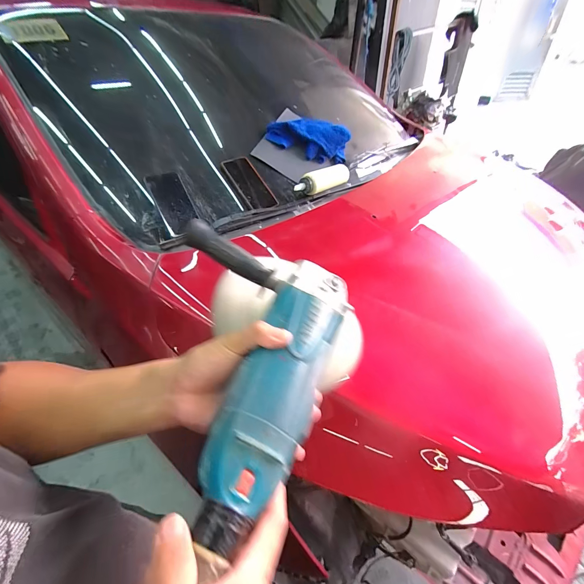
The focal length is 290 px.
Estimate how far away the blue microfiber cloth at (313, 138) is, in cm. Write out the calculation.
Edges: (266, 128), (346, 146)
Real size ≈ 24.2 cm
Size in the image = √((346 − 266)² + (146 − 128)²) = 82 px
Depth = focal length × real size ÷ size in the image = 290 × 24.2 ÷ 82 = 85.6 cm
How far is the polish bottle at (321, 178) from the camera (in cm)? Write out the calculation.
Edges: (293, 190), (349, 170)
Real size ≈ 15.7 cm
Size in the image = √((349 − 293)² + (190 − 170)²) = 59 px
Depth = focal length × real size ÷ size in the image = 290 × 15.7 ÷ 59 = 77.2 cm
